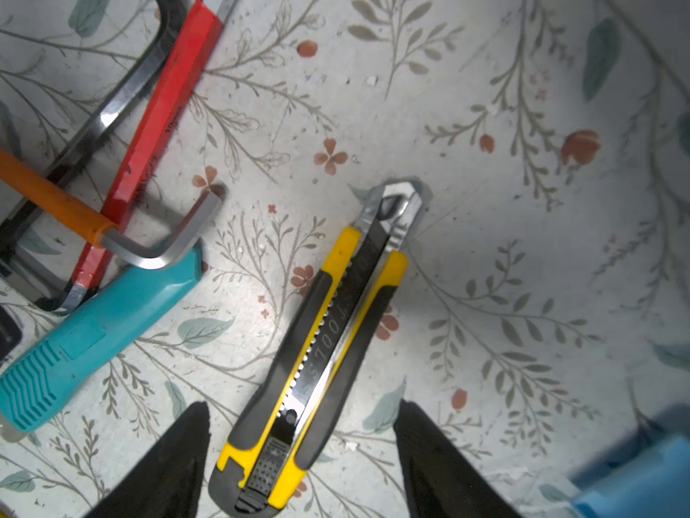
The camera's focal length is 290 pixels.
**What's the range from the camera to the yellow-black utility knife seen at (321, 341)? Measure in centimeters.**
Maybe 11.3 cm.

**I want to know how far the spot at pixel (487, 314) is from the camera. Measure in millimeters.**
It's roughly 129 mm from the lens.

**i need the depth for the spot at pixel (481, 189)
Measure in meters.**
Depth: 0.119 m.

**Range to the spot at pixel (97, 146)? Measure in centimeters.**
I'd estimate 11.5 cm.

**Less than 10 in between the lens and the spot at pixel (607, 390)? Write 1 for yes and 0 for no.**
1

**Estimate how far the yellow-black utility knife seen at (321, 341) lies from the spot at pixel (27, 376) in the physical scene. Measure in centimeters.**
Approximately 15.6 cm.

